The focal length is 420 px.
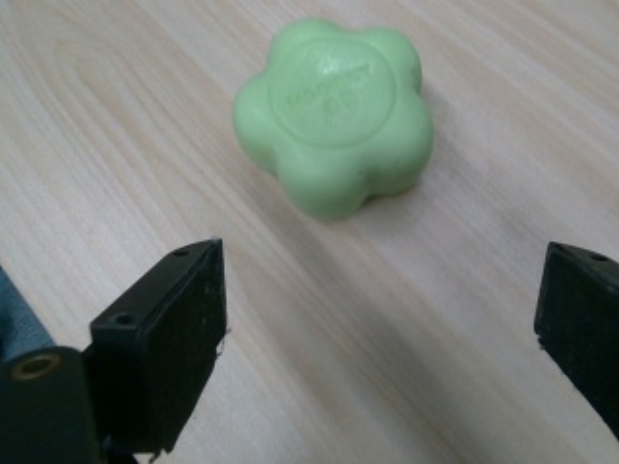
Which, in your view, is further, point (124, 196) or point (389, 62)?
point (124, 196)

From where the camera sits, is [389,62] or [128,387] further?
[389,62]

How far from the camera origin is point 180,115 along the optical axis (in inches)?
6.76

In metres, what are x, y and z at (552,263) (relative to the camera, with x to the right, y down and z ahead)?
(0.052, 0.007, 0.086)

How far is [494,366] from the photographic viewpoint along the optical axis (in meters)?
0.137

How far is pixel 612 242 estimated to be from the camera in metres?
0.142

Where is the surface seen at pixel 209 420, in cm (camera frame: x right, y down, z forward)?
(-3.3, 6.3, 14.3)

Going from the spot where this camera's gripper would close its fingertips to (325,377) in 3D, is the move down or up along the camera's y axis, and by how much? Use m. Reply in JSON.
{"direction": "down", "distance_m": 0.043}

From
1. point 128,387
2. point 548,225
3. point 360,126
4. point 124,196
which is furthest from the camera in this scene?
point 124,196

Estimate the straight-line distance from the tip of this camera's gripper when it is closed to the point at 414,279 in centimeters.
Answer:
4.2

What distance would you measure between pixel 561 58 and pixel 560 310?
4.93 inches

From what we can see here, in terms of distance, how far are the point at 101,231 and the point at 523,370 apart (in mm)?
159

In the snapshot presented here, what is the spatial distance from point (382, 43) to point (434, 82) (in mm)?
42

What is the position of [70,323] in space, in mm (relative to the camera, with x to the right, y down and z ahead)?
(-85, 33, 156)

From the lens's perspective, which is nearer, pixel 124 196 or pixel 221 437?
pixel 221 437

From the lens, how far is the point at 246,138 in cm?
13.4

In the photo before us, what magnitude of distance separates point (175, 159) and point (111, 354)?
115 millimetres

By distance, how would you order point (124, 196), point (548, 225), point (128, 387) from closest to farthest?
point (128, 387), point (548, 225), point (124, 196)

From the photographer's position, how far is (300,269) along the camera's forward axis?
0.152m

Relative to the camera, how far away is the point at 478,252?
0.146m

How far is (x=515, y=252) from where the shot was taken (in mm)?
145

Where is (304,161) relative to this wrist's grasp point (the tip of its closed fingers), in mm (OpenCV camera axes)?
(-18, -27, 12)

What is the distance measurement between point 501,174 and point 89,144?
161 mm

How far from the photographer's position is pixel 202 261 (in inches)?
3.41

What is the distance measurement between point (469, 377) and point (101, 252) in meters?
0.139

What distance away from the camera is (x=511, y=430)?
5.18 inches

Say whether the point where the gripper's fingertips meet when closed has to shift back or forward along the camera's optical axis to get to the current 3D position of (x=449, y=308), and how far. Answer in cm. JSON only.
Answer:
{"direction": "forward", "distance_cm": 3.1}
